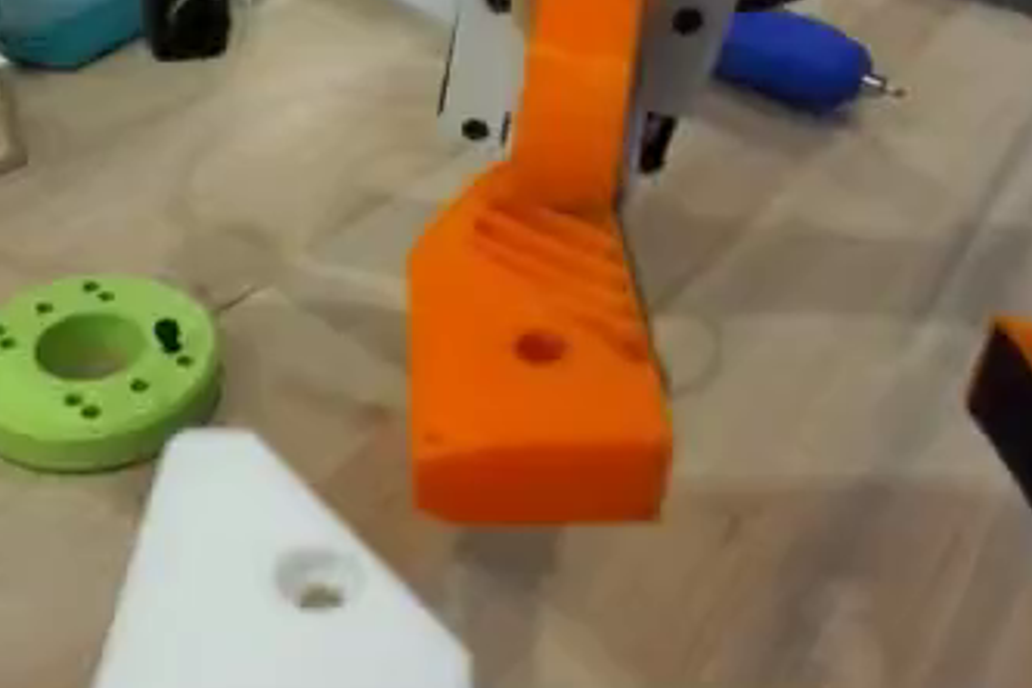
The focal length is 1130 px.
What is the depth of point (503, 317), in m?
0.191
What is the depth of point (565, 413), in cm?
17.4
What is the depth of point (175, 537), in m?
0.138
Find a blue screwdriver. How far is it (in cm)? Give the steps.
Location: (794, 60)
Edges: (801, 105), (827, 26)
Size in pixels = sqrt((827 - 801)**2 + (105 - 26)**2) = 83 px
Actual size ~ 4.4 cm
Distance = focal length * actual size / size in pixels = 1130 * 4.4 / 83 = 59.9 cm
